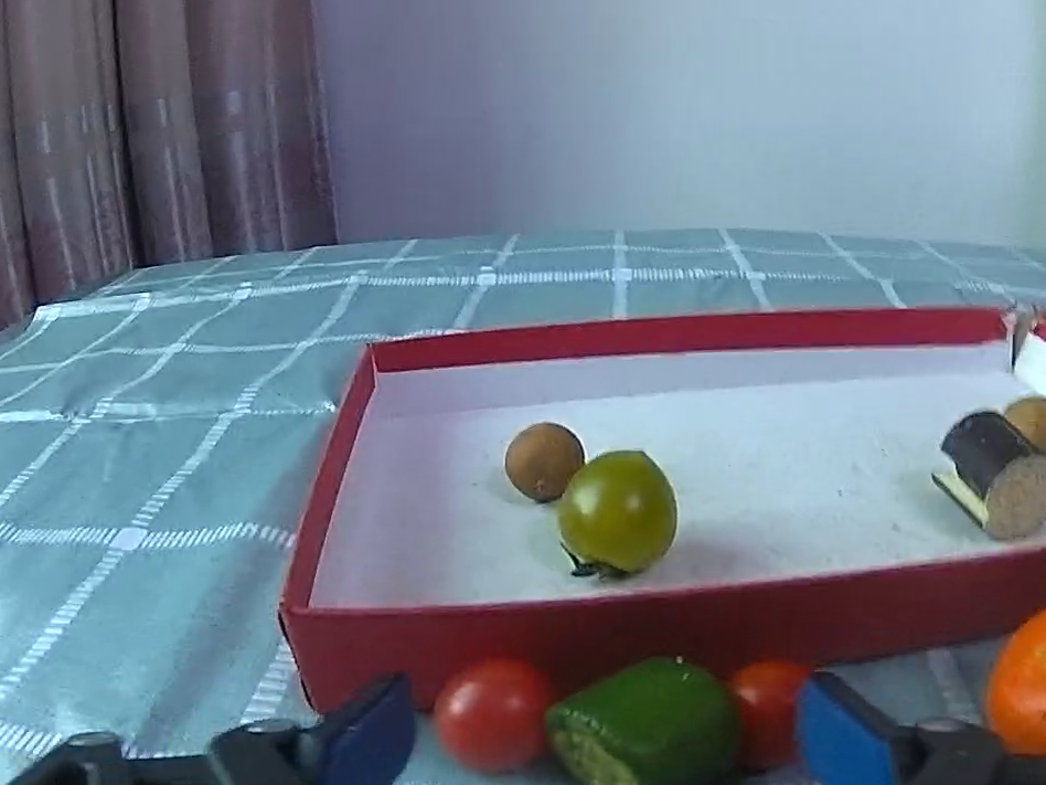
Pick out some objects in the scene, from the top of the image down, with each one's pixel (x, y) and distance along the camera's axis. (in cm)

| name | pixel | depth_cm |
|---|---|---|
| small brown fruit | [542, 459] | 27.3 |
| green tomato | [618, 513] | 23.0 |
| red cherry tomato | [765, 692] | 17.3 |
| red cherry tomato | [488, 717] | 17.0 |

